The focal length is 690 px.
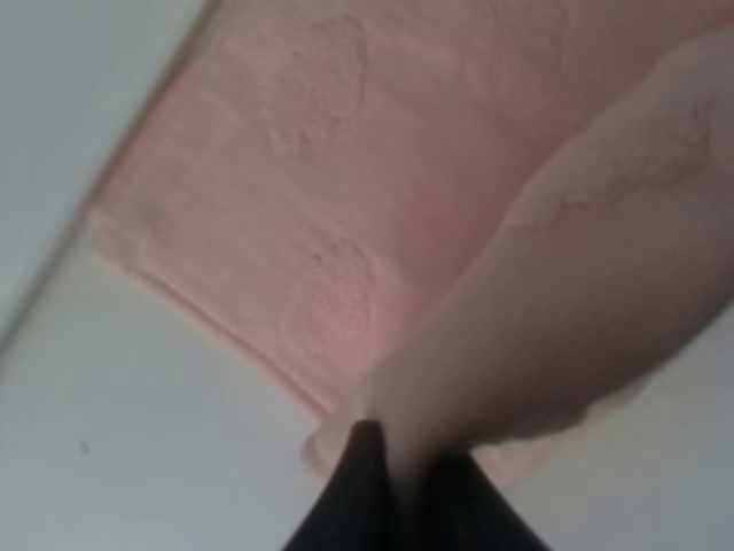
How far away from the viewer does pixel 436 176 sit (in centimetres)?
19.7

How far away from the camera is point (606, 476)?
0.681 ft

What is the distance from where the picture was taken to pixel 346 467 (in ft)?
0.331

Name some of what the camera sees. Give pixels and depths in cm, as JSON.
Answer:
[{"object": "flat towel", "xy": [288, 195], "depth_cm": 20.5}]

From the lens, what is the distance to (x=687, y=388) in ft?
0.668

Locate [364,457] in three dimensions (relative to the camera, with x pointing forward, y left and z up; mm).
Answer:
(104, 1, -26)

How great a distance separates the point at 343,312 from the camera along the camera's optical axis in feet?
0.674

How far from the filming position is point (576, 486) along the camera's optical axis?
208 millimetres

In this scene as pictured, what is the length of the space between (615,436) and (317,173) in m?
0.117

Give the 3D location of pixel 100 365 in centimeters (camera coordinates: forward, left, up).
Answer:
(21.6, 8.4, -2.6)

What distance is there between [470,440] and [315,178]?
0.107 meters

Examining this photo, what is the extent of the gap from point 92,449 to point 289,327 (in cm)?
7.2

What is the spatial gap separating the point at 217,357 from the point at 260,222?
0.146 feet

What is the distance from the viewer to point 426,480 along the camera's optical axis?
10.3 cm

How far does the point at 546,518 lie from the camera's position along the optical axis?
20.8cm
